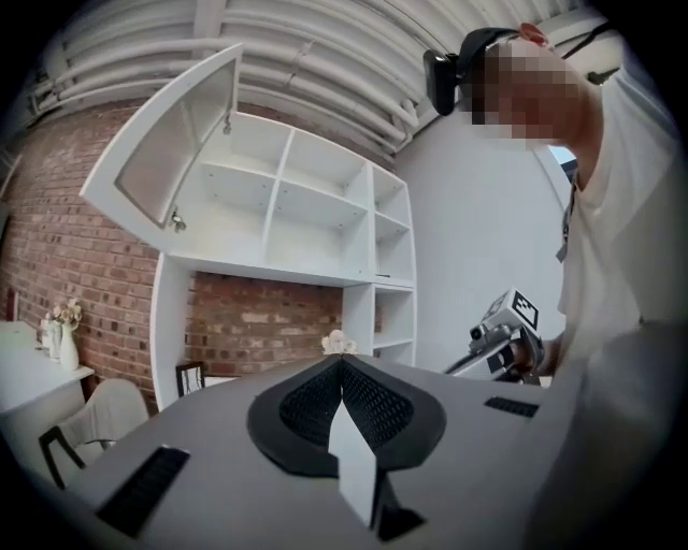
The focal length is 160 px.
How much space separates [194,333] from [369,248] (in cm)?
83.2

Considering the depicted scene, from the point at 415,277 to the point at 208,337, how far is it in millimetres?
1016

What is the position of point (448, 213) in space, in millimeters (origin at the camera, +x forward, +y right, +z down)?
(976, 748, -440)

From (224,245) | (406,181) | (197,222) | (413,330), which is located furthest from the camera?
(406,181)

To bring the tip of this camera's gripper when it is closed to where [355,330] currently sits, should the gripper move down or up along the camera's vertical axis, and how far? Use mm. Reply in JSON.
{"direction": "down", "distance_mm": 187}

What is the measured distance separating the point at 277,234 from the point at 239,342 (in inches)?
20.38

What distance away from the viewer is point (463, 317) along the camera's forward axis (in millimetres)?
833

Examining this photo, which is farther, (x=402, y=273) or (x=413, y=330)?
(x=402, y=273)

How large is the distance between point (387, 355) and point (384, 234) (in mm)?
692

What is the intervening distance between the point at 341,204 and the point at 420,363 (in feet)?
3.777

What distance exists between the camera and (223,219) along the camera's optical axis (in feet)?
1.923

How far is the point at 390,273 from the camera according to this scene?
913 mm

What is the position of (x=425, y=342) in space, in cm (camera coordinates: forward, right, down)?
(102.0, 58.3, 46.5)

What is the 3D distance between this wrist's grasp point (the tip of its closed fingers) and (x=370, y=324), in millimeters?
534

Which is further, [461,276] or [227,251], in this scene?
[461,276]

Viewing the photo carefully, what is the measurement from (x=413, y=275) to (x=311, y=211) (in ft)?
1.928

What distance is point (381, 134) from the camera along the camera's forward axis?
1142mm

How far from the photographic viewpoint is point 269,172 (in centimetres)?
70.6

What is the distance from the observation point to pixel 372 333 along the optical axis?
1.983ft

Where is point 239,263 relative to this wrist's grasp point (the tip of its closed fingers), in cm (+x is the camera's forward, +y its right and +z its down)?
(29.4, -29.1, -8.7)

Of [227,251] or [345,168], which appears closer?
[227,251]

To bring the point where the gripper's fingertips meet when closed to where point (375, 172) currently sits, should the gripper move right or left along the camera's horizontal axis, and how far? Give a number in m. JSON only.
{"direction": "right", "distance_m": 0.179}

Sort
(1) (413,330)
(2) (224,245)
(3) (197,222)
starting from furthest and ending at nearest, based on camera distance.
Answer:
1. (1) (413,330)
2. (2) (224,245)
3. (3) (197,222)

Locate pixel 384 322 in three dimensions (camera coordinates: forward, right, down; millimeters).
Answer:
(906, 246, 273)

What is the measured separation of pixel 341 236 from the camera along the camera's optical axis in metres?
0.868

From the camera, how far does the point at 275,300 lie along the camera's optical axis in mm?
727

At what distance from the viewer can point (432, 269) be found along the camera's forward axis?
41.37 inches
